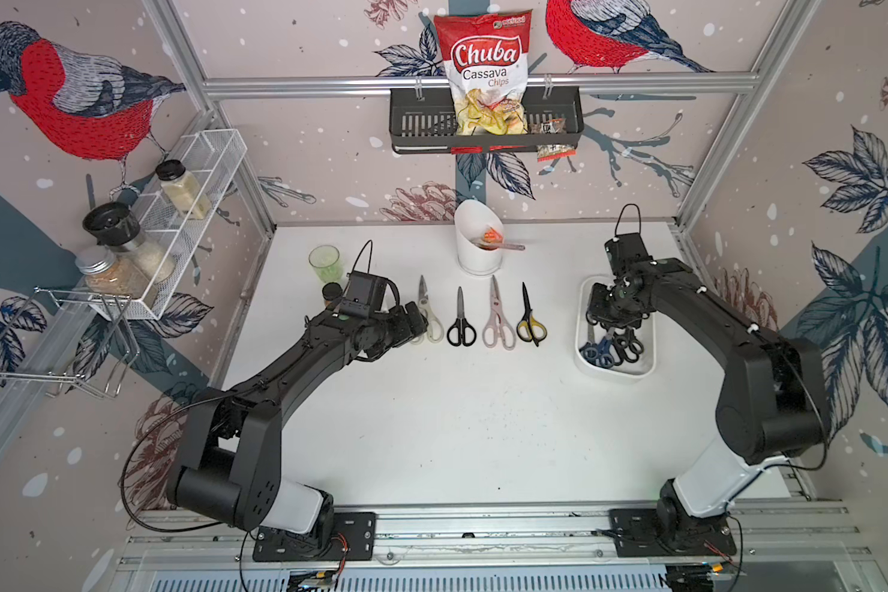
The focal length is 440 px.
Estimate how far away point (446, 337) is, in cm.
99.8
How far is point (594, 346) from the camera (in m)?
0.970
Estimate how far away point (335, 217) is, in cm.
126.4
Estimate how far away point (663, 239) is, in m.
1.212
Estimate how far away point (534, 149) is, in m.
0.923
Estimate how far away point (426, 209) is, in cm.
125.2
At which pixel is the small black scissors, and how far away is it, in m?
(462, 333), 1.000 m
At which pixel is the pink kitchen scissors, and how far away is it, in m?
(499, 333), 1.003 m
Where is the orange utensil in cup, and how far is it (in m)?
(492, 240), 1.086 m
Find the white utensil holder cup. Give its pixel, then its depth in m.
(480, 235), 1.126 m
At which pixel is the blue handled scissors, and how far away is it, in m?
(599, 353), 0.948 m
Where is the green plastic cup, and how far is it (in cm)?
(328, 256), 110.0 cm
